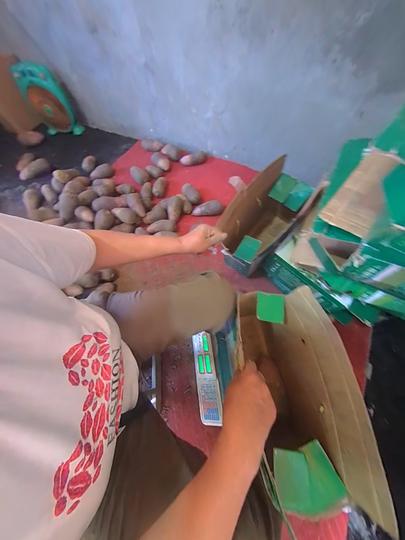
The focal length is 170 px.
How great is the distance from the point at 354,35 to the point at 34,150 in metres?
1.732

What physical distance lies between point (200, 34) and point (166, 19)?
14.7cm

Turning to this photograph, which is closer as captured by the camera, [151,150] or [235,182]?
[235,182]

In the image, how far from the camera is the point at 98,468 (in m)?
0.217

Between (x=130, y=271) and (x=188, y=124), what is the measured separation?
0.947 metres

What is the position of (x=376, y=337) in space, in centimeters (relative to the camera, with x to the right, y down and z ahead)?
(64.0, 25.0, 63.3)

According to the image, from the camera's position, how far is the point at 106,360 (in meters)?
0.257

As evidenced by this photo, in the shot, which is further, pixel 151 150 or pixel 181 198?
pixel 151 150

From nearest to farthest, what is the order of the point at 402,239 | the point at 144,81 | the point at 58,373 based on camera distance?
the point at 58,373, the point at 402,239, the point at 144,81

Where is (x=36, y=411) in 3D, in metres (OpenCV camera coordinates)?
(-0.161, 0.136, 0.166)

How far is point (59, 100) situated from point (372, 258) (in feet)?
5.534

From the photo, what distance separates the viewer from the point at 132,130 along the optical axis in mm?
1220

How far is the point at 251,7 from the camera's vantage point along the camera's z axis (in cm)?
60.7

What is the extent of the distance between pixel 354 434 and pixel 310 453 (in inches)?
3.65

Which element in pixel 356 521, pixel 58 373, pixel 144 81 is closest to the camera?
pixel 58 373

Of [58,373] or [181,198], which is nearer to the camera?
[58,373]

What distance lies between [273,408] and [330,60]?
1.090 metres

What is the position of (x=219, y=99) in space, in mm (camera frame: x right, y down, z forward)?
(91, -883, 893)

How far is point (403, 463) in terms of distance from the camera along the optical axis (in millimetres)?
429

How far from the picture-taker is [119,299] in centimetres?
39.8

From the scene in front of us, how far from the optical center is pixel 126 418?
0.318 m

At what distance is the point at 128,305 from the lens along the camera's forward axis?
373 mm

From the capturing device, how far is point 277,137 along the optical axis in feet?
2.993
